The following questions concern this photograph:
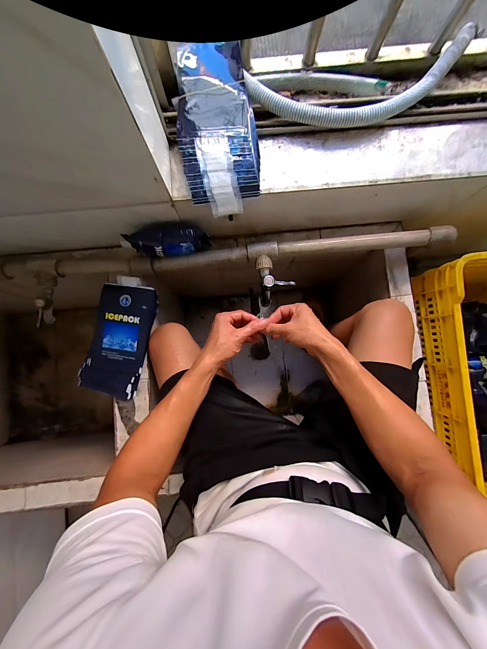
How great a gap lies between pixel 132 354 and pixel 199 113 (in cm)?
48.3

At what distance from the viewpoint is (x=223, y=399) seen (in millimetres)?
494

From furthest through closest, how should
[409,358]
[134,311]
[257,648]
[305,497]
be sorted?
[134,311]
[409,358]
[305,497]
[257,648]

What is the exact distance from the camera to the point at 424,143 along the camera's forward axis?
465 mm

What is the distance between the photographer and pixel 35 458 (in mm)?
814

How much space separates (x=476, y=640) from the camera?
0.150 metres

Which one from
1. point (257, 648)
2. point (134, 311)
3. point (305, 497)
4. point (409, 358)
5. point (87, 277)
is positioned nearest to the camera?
point (257, 648)

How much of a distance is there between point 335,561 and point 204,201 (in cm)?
50.6

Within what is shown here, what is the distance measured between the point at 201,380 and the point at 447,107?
66.3 cm

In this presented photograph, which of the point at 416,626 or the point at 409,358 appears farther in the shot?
the point at 409,358

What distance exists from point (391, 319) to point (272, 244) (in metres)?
0.282

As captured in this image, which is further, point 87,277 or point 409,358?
point 87,277

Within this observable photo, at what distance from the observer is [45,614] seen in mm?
155

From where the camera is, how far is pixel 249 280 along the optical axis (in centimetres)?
79.6

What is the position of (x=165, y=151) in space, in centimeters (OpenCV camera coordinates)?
(-13.7, -30.1, 44.7)

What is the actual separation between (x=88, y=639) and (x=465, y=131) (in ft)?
2.605

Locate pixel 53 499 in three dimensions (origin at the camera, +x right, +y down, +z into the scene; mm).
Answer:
(-409, 378, 542)

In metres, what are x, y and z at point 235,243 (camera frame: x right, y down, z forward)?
(-0.020, -0.194, 0.615)

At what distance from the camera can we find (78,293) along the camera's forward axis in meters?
0.993

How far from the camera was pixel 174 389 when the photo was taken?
0.410m

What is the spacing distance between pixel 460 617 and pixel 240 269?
0.720 m

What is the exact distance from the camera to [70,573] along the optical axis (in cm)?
18.1

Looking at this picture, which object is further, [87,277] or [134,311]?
[87,277]
